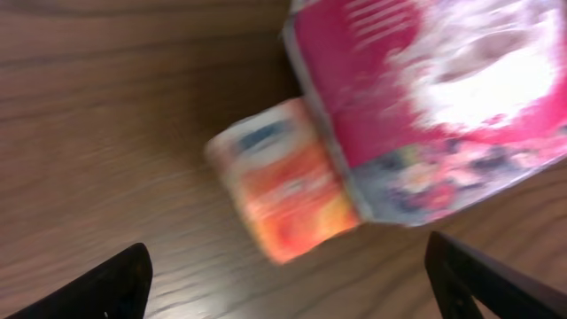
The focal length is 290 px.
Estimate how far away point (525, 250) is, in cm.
19.9
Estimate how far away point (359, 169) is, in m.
0.131
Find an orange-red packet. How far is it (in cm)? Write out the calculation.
Location: (268, 155)
Edges: (250, 118), (314, 246)
Size in the image = sqrt((314 - 250)**2 + (246 - 118)**2) = 143 px
Actual size ~ 7.1 cm
Distance from the camera = focal length * actual size / size in the image = 290 * 7.1 / 143 = 14.4 cm
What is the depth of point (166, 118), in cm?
16.1
